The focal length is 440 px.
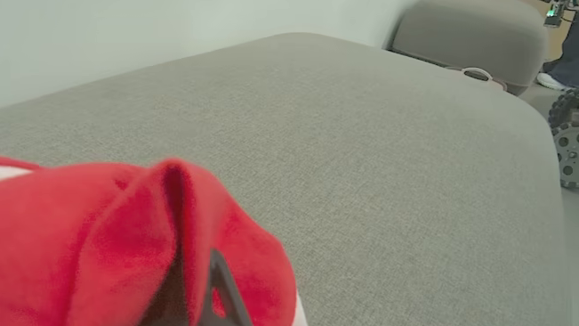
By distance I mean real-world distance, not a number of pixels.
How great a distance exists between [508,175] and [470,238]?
15.4 centimetres

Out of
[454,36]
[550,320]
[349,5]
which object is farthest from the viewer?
[454,36]

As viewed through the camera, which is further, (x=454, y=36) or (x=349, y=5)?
(x=454, y=36)

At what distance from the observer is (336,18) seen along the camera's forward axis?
3.698 ft

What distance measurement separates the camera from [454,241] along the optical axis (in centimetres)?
33.5

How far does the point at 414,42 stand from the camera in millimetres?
1693

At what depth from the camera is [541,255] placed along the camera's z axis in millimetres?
364

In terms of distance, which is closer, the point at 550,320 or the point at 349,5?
the point at 550,320

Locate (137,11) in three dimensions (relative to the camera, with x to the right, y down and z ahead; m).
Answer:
(-0.196, -0.195, 0.584)

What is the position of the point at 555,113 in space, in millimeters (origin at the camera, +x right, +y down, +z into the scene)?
(867, -149, 1652)

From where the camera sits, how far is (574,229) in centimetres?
119.0

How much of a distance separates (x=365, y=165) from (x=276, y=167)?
8.8cm

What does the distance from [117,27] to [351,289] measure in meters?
0.471

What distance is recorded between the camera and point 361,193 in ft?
1.165

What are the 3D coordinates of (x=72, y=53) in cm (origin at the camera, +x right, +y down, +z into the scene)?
(-25.5, -13.1, 51.4)

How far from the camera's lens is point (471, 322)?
10.31 inches

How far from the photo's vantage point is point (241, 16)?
79.7cm

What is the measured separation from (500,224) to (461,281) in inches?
4.14

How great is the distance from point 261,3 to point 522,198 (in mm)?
561

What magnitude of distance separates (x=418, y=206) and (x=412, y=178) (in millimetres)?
44

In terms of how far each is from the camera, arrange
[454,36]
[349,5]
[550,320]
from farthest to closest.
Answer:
[454,36] > [349,5] > [550,320]

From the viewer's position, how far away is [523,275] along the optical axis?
12.96 inches
